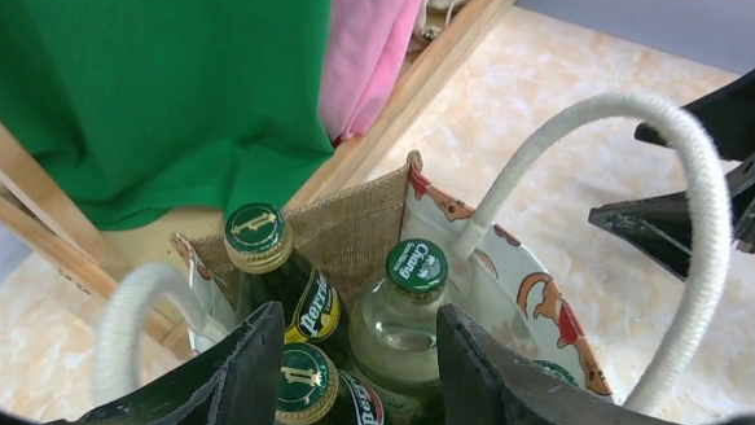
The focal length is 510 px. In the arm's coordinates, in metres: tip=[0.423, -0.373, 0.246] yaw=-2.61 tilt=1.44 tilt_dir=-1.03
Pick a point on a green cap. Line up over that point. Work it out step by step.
Green cap: pixel (416, 263)
Spot straight below the gripper: (379, 413)
Offset right in the image ~ 0.019 m
Offset up in the image ~ 0.048 m
Image right, in the arm's axes = (cos(yaw), sin(yaw)) = (cos(-2.61), sin(-2.61)) = (-0.862, -0.507)
Image up, in the arm's axes = (-sin(yaw), cos(yaw)) = (0.507, -0.862)
Move = offset right * image right + offset up * image up = 0.019 * (-0.862, -0.507) + 0.048 * (0.507, -0.862) = (0.008, -0.051) m
Target = tip + move = (0.423, -0.373) + (0.008, -0.051) = (0.431, -0.424) m
Length of the move = sqrt(0.008**2 + (-0.051)**2) = 0.052 m
Lined up to begin with (within 0.02 m)? 0.052 >= 0.02, so no
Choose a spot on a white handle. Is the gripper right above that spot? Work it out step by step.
White handle: pixel (680, 128)
Spot straight below the gripper: (379, 413)
Offset right in the image ~ 0.100 m
Offset up in the image ~ 0.049 m
Image right, in the arm's axes = (cos(yaw), sin(yaw)) = (cos(-2.61), sin(-2.61)) = (-0.862, -0.507)
Image up, in the arm's axes = (-sin(yaw), cos(yaw)) = (0.507, -0.862)
Move = offset right * image right + offset up * image up = 0.100 * (-0.862, -0.507) + 0.049 * (0.507, -0.862) = (-0.061, -0.093) m
Target = tip + move = (0.423, -0.373) + (-0.061, -0.093) = (0.362, -0.466) m
Length of the move = sqrt((-0.061)**2 + (-0.093)**2) = 0.111 m
Lined up (within 0.02 m)? 0.111 >= 0.02, so no
